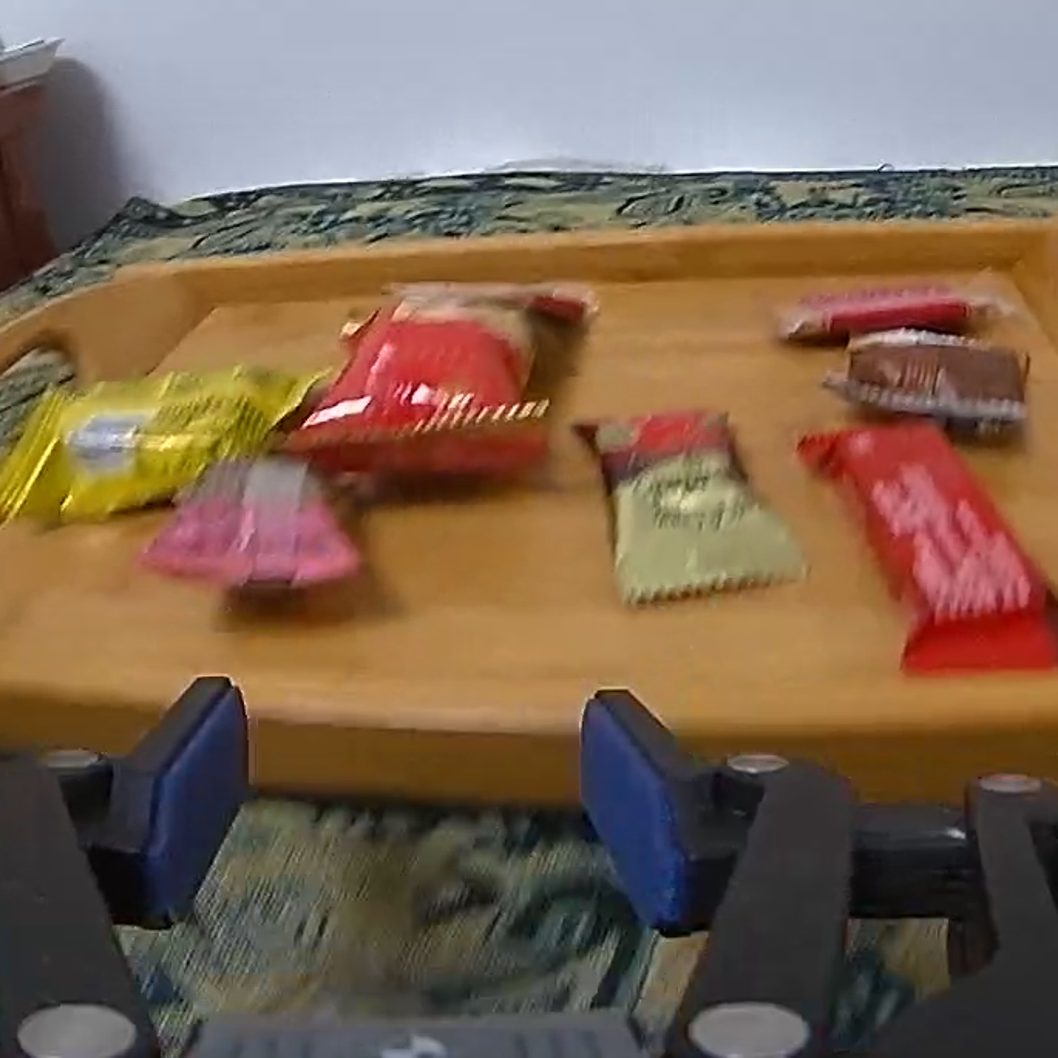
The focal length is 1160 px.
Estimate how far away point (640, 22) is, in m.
0.664
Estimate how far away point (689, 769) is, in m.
0.103
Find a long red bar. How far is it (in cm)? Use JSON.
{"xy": [950, 549], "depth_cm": 20.5}
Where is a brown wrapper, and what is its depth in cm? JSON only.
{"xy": [935, 379], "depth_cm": 26.8}
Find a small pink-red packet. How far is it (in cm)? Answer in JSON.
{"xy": [888, 317], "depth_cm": 32.0}
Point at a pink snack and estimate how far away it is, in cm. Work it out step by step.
Location: (255, 541)
Edge pixels: (151, 541), (339, 517)
Size in the image = sqrt((339 - 151)^2 + (541 - 517)^2) = 190 px
Physical size: about 4.0 cm
Distance = focal length * physical size / size in the image = 1160 * 4.0 / 190 = 24.4 cm
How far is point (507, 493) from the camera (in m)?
0.283
